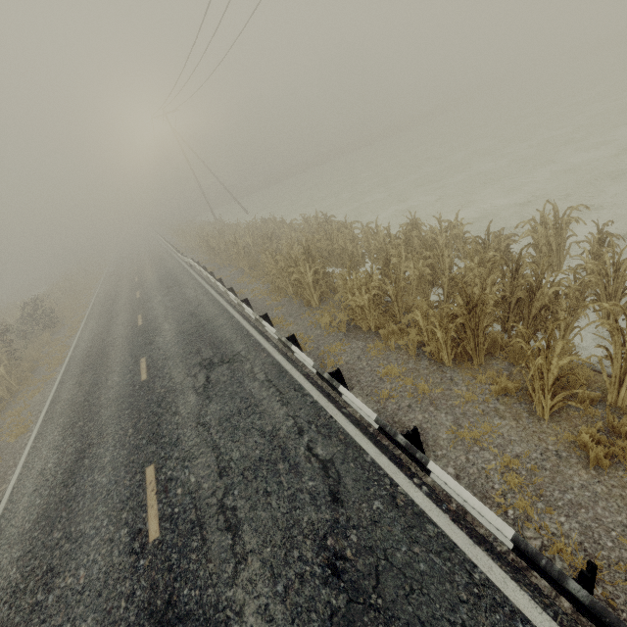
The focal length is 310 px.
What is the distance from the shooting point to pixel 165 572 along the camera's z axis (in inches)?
181

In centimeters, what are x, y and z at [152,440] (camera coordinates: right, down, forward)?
(-375, 295, 729)

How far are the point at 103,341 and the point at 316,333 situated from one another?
11.6 m

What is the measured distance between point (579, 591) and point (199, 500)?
17.0 ft

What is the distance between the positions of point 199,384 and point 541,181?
17.0 m

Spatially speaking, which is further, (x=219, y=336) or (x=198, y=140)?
(x=198, y=140)

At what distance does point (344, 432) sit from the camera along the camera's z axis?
18.8 feet

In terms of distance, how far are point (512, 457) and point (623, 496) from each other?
1.14 meters

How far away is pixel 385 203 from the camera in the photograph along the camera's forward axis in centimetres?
2133

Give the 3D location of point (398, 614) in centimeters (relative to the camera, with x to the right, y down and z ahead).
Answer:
(92, 326, 340)

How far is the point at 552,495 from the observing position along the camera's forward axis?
3988mm

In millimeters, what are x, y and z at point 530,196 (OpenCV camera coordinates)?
(9345, -5041, 13500)

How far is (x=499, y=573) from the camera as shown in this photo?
3438 mm

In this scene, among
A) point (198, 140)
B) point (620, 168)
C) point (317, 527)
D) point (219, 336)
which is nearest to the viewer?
point (317, 527)

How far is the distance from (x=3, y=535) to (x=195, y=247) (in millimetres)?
25270

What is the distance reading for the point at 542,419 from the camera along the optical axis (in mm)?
4824

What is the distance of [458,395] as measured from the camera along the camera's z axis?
18.8 feet

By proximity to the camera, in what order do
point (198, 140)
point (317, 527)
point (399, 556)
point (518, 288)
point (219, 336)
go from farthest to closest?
point (198, 140)
point (219, 336)
point (518, 288)
point (317, 527)
point (399, 556)

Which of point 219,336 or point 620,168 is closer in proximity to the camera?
point 219,336

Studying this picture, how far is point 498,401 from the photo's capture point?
5348 mm

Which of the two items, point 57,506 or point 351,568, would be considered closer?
point 351,568
